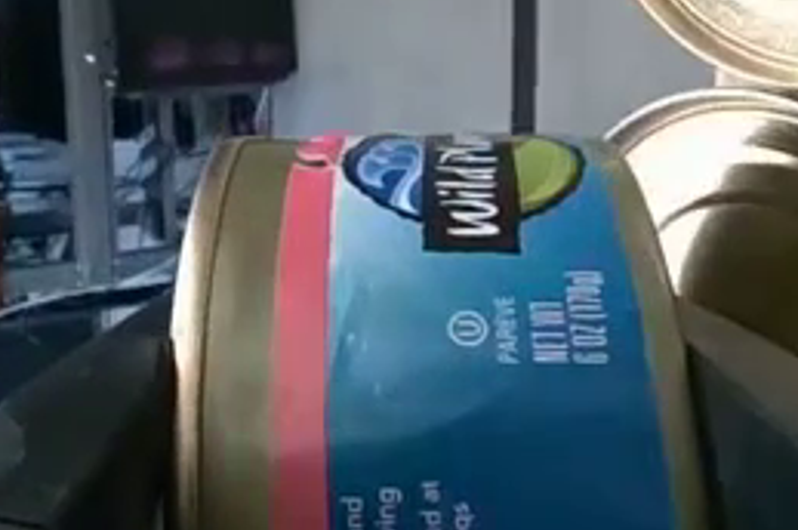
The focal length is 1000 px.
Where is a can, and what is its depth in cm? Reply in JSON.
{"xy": [435, 522], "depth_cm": 7.8}
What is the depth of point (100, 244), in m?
2.921
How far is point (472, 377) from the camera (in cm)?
8.2
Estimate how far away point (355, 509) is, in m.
0.079
